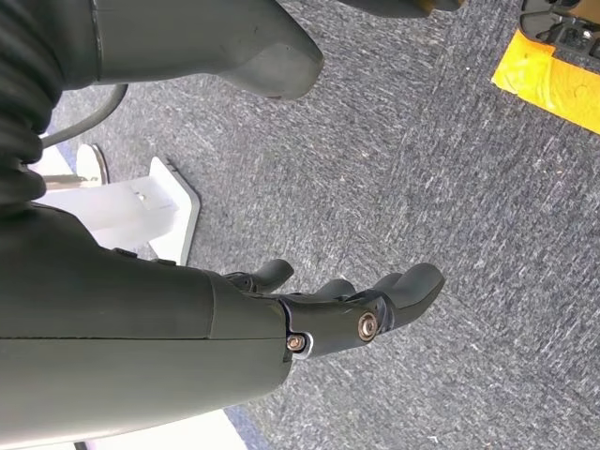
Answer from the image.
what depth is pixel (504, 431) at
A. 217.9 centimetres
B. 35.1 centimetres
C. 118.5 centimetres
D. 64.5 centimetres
D. 64.5 centimetres
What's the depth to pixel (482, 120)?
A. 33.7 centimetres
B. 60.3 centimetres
B. 60.3 centimetres
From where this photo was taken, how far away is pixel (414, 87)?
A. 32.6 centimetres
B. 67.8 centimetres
B. 67.8 centimetres
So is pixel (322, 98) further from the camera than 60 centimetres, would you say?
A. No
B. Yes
B. Yes
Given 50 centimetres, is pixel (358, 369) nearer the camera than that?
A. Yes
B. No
B. No
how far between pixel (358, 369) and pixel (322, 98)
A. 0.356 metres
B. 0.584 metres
B. 0.584 metres
